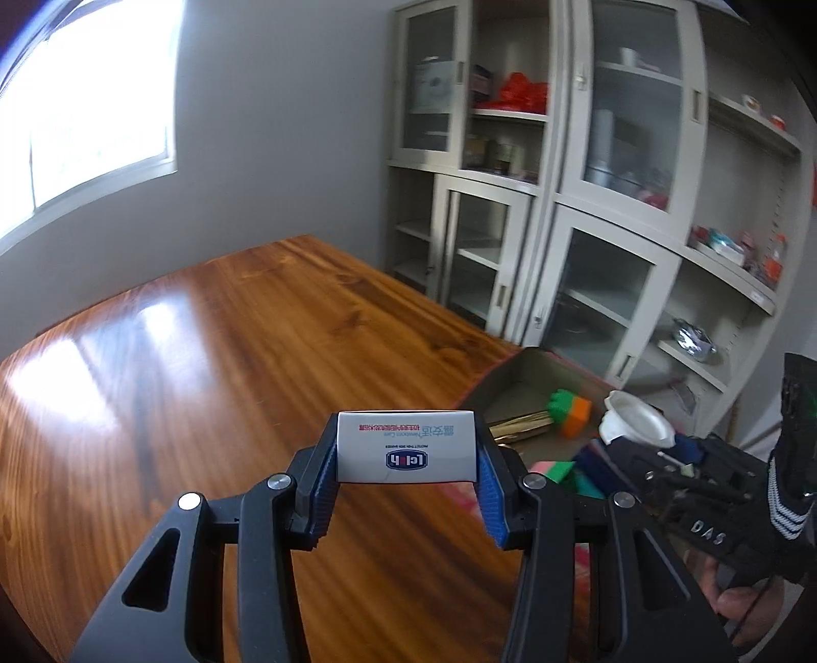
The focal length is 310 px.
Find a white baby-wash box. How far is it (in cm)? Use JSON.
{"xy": [407, 447], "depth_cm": 10.2}
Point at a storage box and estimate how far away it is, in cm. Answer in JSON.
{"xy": [526, 377], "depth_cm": 34.9}
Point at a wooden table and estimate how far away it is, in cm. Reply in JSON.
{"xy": [203, 357], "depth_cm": 36.0}
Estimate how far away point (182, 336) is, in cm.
39.1
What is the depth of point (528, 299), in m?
1.067
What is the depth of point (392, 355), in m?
0.389
